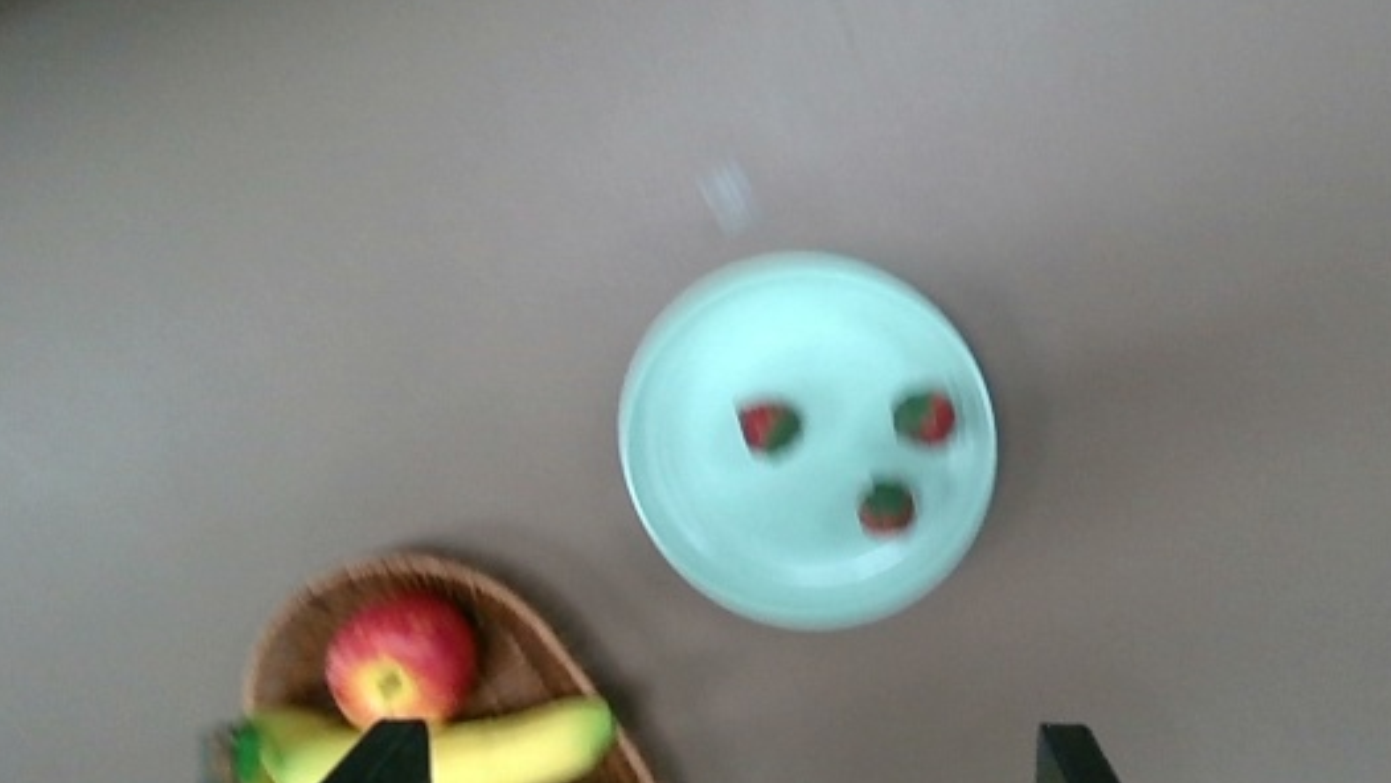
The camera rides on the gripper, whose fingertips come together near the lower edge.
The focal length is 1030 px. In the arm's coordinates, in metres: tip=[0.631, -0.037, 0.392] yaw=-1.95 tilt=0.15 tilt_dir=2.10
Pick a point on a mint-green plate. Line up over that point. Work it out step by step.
Mint-green plate: pixel (826, 334)
Spot straight below the gripper: (848, 324)
Offset right in the image ~ -0.012 m
Offset up in the image ~ -0.006 m
Image right, in the arm's axes = (cos(yaw), sin(yaw)) = (cos(-1.95), sin(-1.95)) = (-0.370, -0.929)
Image up, in the arm's axes = (-sin(yaw), cos(yaw)) = (0.929, -0.370)
Move = offset right * image right + offset up * image up = -0.012 * (-0.370, -0.929) + (-0.006) * (0.929, -0.370) = (-0.001, 0.013) m
Target = tip + move = (0.631, -0.037) + (-0.001, 0.013) = (0.630, -0.024) m
Length of the move = sqrt((-0.001)**2 + 0.013**2) = 0.013 m
Lined up before the move (within 0.02 m)? 0.013 < 0.02, so yes
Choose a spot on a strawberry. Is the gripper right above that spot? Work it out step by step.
Strawberry: pixel (926, 413)
Spot straight below the gripper: (848, 324)
Offset right in the image ~ 0.042 m
Offset up in the image ~ -0.045 m
Image right, in the arm's axes = (cos(yaw), sin(yaw)) = (cos(-1.95), sin(-1.95)) = (-0.370, -0.929)
Image up, in the arm's axes = (-sin(yaw), cos(yaw)) = (0.929, -0.370)
Move = offset right * image right + offset up * image up = 0.042 * (-0.370, -0.929) + (-0.045) * (0.929, -0.370) = (-0.057, -0.022) m
Target = tip + move = (0.631, -0.037) + (-0.057, -0.022) = (0.574, -0.059) m
Length of the move = sqrt((-0.057)**2 + (-0.022)**2) = 0.061 m
Lined up (within 0.02 m)? 0.061 >= 0.02, so no
